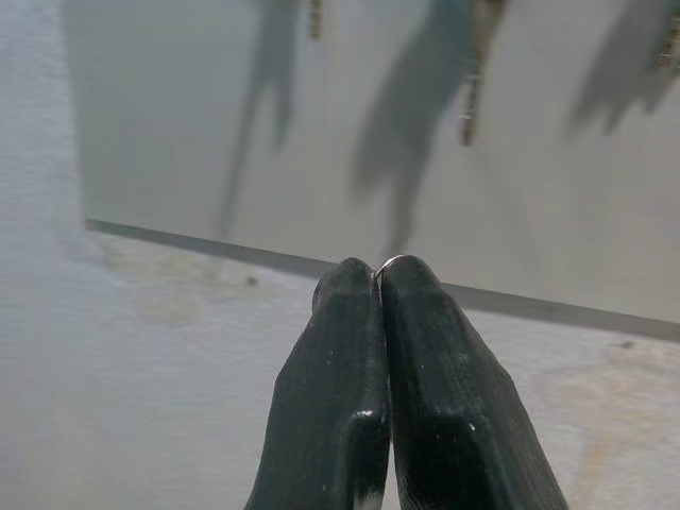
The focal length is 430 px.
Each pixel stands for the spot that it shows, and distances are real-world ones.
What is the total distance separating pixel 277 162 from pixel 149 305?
0.363 ft

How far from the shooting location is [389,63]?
158 mm

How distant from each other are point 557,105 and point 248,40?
0.383ft

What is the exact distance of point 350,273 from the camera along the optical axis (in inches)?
3.37

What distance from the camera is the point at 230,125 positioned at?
0.594 ft

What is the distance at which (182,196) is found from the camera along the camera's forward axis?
0.199m

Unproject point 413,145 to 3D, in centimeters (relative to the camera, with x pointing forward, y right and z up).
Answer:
(16.7, 2.8, 4.1)

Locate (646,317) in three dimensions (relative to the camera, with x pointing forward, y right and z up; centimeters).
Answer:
(17.5, 12.3, -2.6)

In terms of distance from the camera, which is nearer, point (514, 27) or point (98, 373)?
point (514, 27)

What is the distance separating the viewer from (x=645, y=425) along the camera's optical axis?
0.195 metres

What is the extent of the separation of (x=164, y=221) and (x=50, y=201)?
0.064 metres

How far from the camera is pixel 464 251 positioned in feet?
0.585

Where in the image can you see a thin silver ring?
(390,262)

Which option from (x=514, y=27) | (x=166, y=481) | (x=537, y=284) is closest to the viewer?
(x=514, y=27)

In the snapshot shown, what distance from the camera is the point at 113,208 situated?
212 mm

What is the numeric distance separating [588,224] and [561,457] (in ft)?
0.395

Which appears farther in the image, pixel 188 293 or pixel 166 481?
pixel 166 481

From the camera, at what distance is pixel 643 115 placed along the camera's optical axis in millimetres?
147
